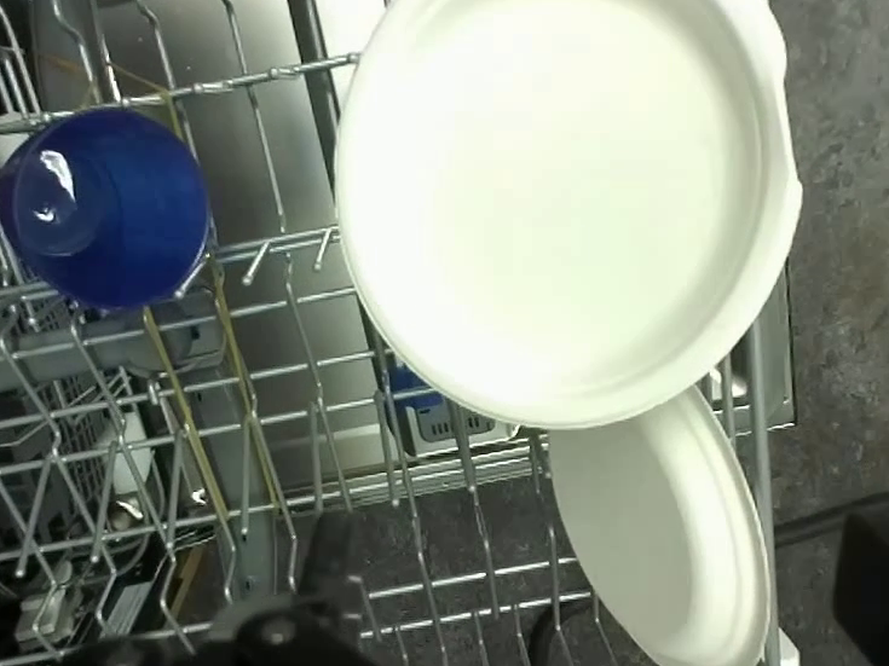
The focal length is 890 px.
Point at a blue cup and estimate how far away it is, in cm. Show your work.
Location: (107, 207)
Edge pixels: (10, 245), (203, 177)
Apparent span = √((203 - 10)² + (245 - 177)²) = 205 px
Physical span ≈ 7.7 cm
Distance from the camera = focal length × physical span / apparent span = 890 × 7.7 / 205 = 33.4 cm
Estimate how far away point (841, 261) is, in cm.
106.4
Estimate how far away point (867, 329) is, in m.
1.093
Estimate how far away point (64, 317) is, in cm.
43.2
